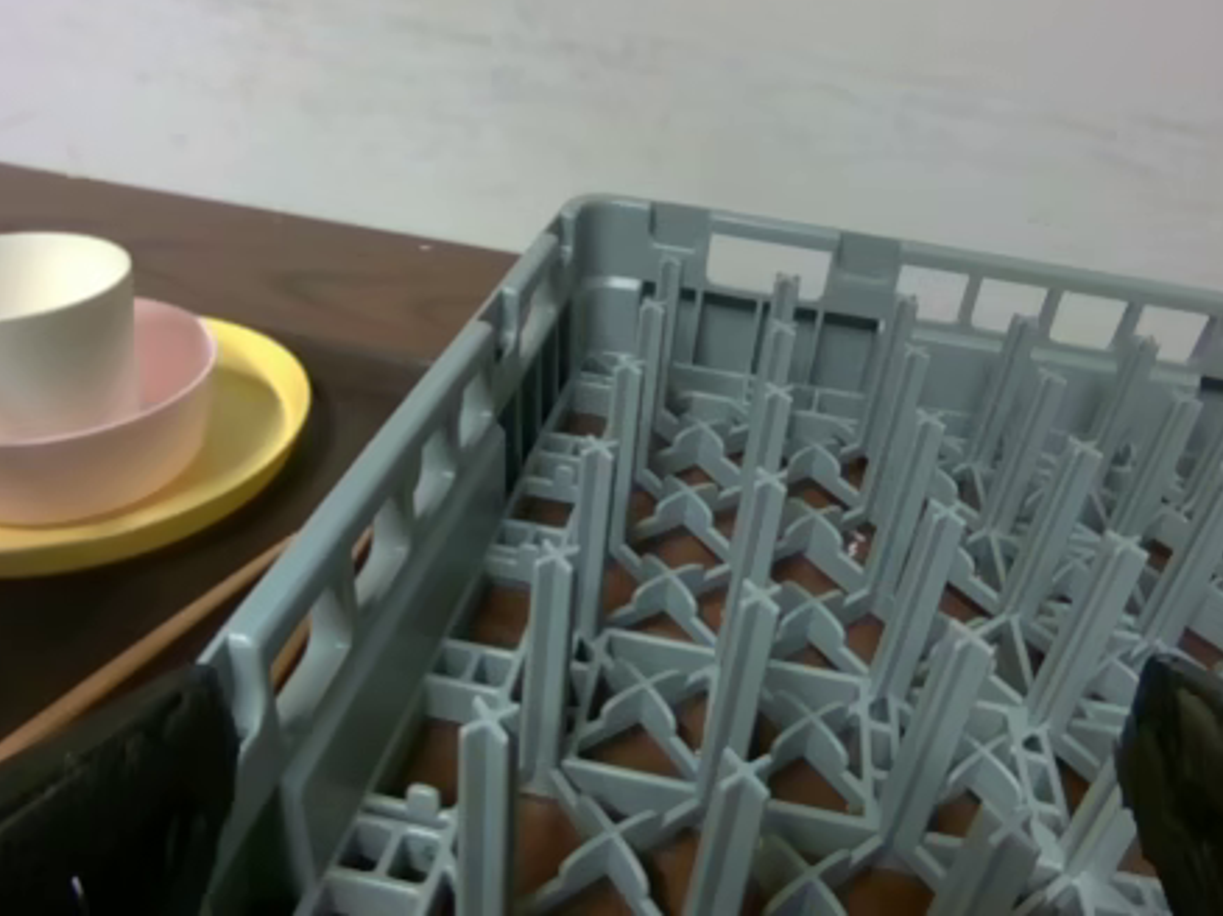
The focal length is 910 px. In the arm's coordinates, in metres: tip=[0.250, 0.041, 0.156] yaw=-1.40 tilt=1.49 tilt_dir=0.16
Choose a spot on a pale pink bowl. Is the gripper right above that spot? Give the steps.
Pale pink bowl: pixel (51, 484)
Where the gripper would land: below the image
Error right in the image ~ -0.211 m
Error up in the image ~ 0.202 m
Image right, in the arm's axes = (cos(yaw), sin(yaw)) = (cos(-1.40), sin(-1.40)) = (0.170, -0.985)
Image up, in the arm's axes = (-sin(yaw), cos(yaw)) = (0.985, 0.170)
Move = error right * image right + error up * image up = -0.211 * (0.170, -0.985) + 0.202 * (0.985, 0.170) = (0.163, 0.242) m
Target = tip + move = (0.250, 0.041) + (0.163, 0.242) = (0.413, 0.283) m
Distance to move = sqrt(0.163**2 + 0.242**2) = 0.292 m
Lined up (within 0.02 m)? 0.292 >= 0.02, so no
